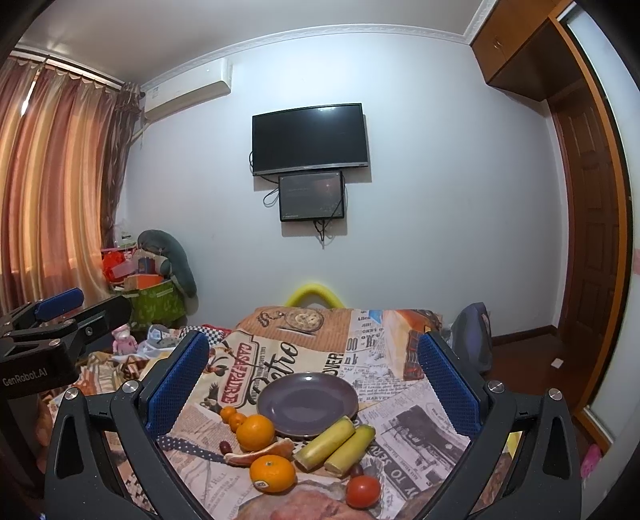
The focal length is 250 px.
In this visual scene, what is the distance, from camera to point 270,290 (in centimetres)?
164.6

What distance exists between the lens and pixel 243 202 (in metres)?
1.585

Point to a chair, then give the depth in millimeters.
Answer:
(472, 336), 1234 millimeters

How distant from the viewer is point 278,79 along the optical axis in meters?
1.409

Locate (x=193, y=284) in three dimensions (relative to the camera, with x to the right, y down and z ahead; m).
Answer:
(-0.866, 0.142, 1.635)

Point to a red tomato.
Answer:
[363, 492]

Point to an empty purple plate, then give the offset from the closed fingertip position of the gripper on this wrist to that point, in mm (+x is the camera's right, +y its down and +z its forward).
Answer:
[307,403], offset (-12, 240, 310)

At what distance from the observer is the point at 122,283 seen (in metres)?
1.331

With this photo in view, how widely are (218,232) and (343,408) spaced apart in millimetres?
1513

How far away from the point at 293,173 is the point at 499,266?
1552 mm

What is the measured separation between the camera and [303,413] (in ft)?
1.342

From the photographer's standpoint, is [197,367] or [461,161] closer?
[197,367]

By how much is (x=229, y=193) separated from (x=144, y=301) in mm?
931

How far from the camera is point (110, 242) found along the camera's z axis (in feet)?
5.148

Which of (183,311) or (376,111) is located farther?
(183,311)

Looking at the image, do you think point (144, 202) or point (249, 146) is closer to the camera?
point (249, 146)

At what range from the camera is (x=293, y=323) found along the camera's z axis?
2.569 ft

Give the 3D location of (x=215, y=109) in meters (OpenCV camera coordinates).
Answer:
(-0.749, -1.189, 1.510)

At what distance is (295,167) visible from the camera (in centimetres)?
143.1

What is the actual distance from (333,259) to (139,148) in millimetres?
1982
